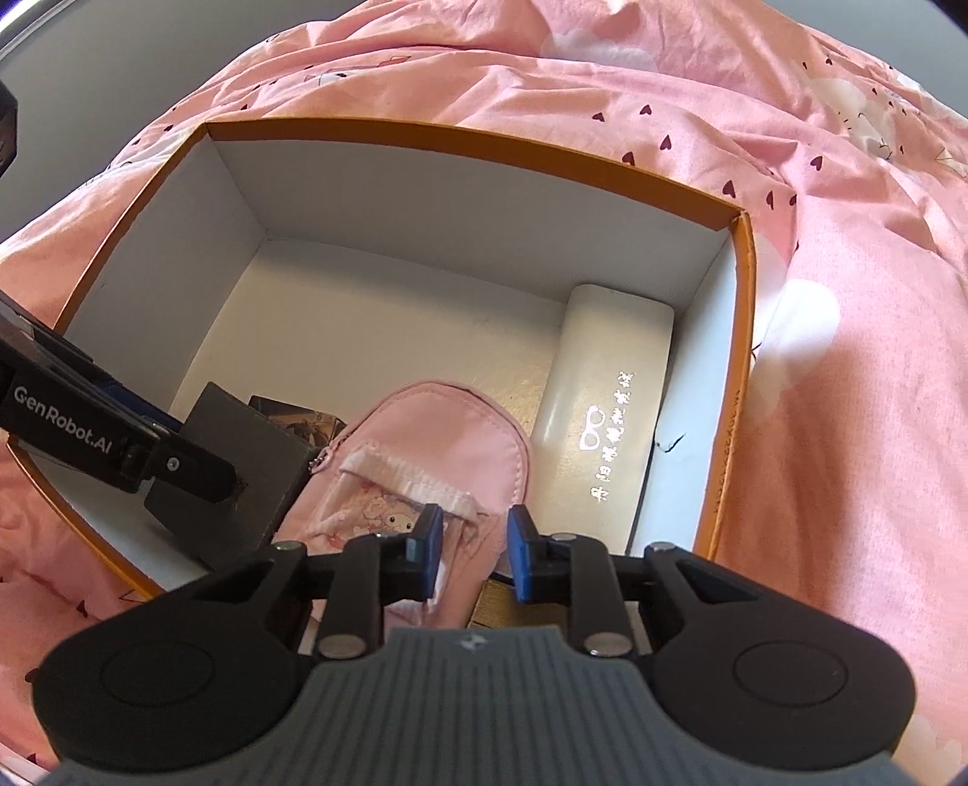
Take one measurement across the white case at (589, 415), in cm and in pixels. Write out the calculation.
True span ~ 5.9 cm
Edge pixels: (540, 404), (654, 431)
Span in pixels = sqrt((654 - 540)**2 + (431 - 404)**2) = 117 px
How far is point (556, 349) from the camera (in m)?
0.256
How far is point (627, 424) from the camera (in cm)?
20.8
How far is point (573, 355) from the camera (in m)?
0.228
